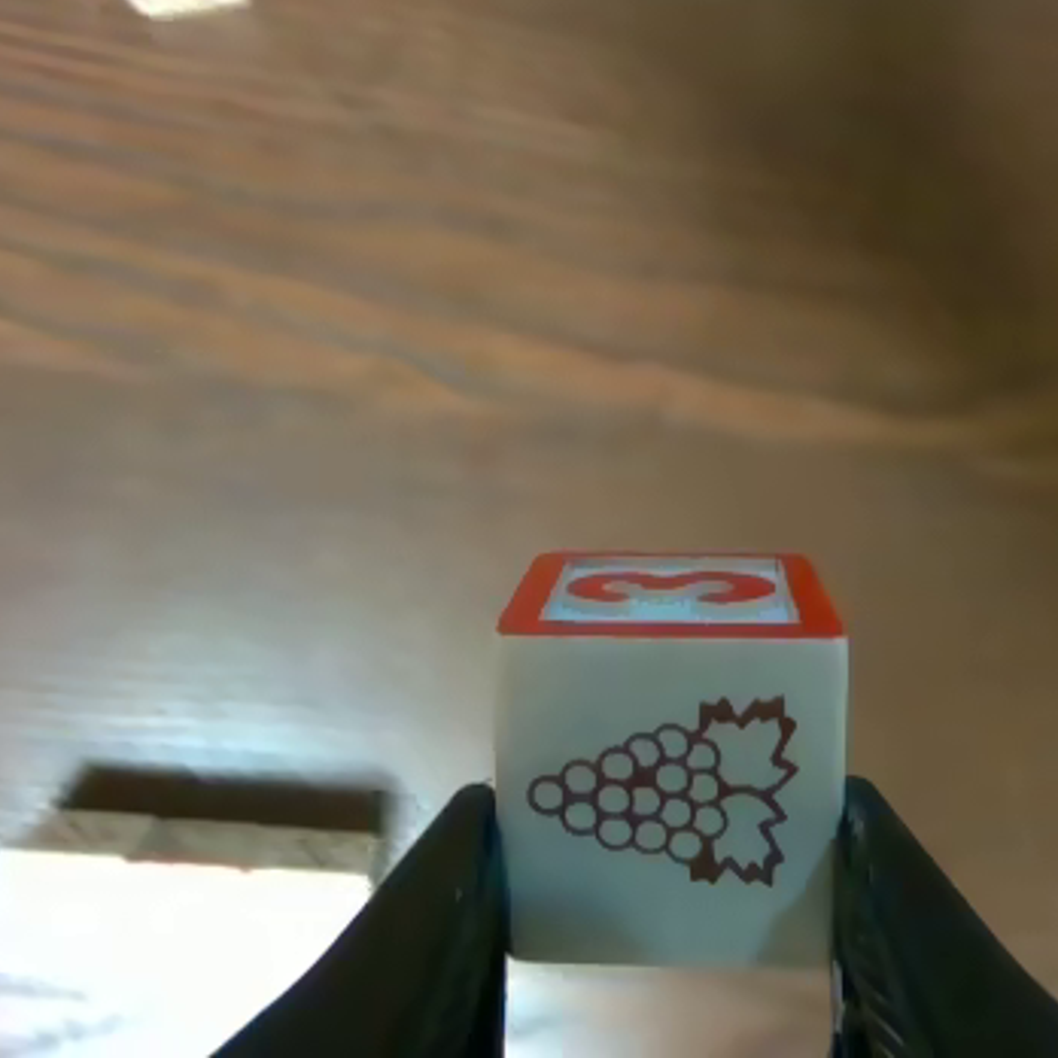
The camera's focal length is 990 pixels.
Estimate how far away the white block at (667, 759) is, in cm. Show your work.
Actual span ~ 3.0 cm
Opposite edges: (496, 757), (843, 763)
Span in pixels = sqrt((843 - 496)**2 + (763 - 757)**2) = 347 px
Depth = focal length * actual span / span in pixels = 990 * 3.0 / 347 = 8.6 cm
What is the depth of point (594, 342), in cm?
29.2
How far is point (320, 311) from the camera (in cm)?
27.9
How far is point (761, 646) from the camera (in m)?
0.08
